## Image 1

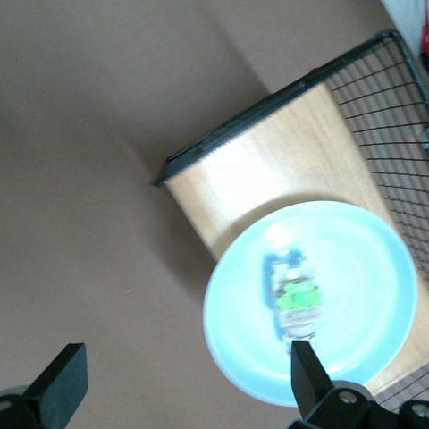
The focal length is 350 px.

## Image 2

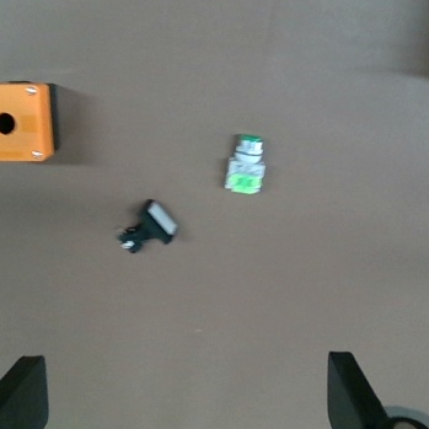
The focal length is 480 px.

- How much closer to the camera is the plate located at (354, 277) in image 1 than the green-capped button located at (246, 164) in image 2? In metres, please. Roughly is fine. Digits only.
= 0.23
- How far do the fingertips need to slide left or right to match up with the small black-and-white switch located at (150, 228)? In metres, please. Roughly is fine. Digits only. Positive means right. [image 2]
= -0.07
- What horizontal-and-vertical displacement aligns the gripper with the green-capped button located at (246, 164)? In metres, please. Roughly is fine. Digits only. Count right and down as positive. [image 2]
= +0.04, -0.05
